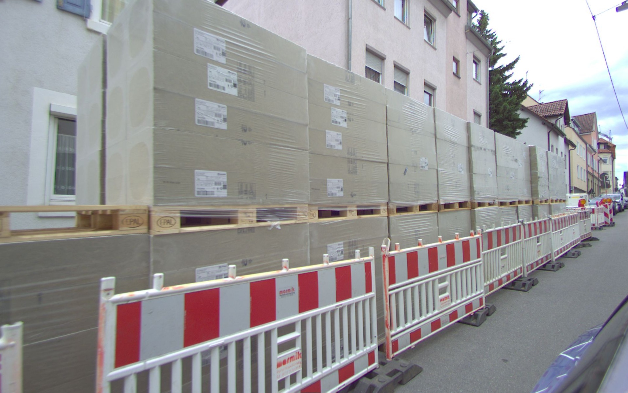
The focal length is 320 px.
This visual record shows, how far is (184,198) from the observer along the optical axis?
1.80 m

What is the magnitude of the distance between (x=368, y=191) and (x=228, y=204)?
160 centimetres

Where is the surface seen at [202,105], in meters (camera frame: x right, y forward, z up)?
(-0.63, 1.92, 0.49)

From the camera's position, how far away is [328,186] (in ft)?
9.11

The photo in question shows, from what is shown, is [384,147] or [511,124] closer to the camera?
[384,147]

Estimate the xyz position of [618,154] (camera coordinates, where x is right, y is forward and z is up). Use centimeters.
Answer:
(6782, 7136, 803)

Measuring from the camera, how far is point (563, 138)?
3073 centimetres

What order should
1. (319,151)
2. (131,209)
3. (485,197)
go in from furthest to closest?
(485,197), (319,151), (131,209)

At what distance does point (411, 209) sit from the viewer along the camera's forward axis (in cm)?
388

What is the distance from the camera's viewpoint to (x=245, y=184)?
2.15m

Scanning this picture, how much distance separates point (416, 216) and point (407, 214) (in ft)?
0.73

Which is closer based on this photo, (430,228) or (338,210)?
(338,210)

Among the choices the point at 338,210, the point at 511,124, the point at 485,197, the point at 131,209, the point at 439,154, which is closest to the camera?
the point at 131,209

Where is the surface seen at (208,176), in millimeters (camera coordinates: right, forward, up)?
(-593, 1896, 90)

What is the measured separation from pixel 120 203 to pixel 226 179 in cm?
58

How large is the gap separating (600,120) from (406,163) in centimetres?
6638

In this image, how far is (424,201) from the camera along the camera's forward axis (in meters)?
4.18

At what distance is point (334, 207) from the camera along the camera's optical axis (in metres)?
3.16

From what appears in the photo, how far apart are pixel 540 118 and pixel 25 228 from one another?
3379 cm

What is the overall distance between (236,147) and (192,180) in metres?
0.41

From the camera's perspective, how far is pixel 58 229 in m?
1.78

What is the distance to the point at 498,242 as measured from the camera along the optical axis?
510 centimetres
